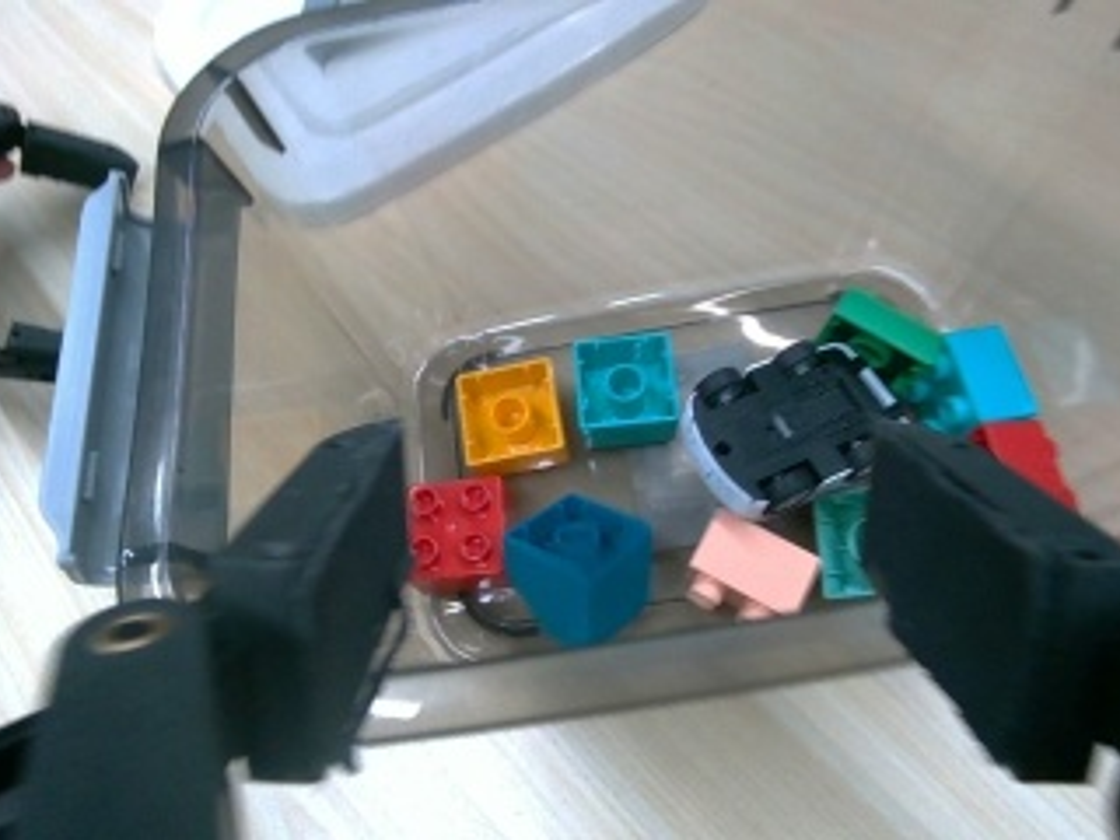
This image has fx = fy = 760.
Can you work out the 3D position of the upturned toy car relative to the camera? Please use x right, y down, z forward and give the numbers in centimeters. [6.3, 0.0, 22.3]
